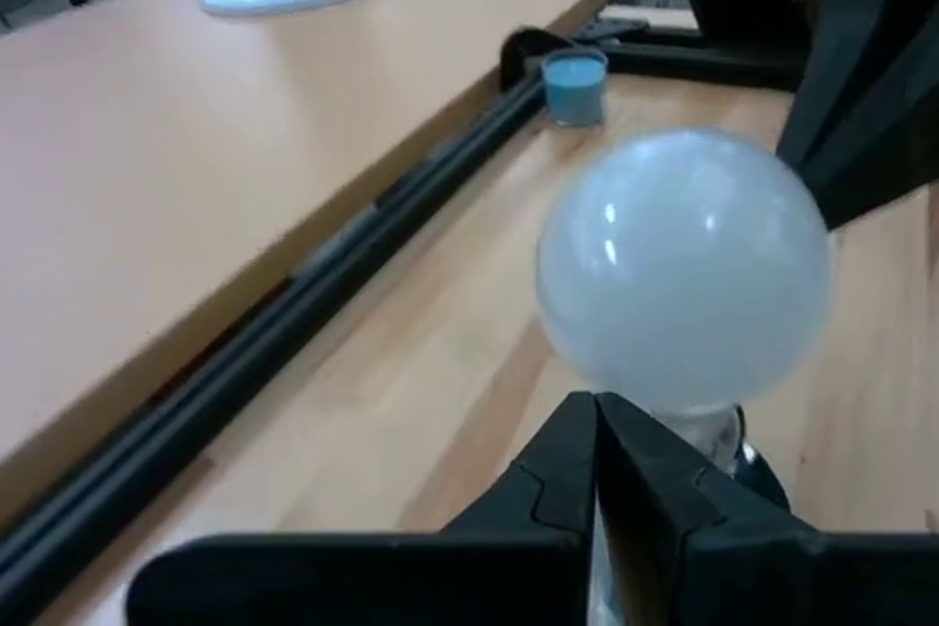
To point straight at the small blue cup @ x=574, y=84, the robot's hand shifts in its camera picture up.
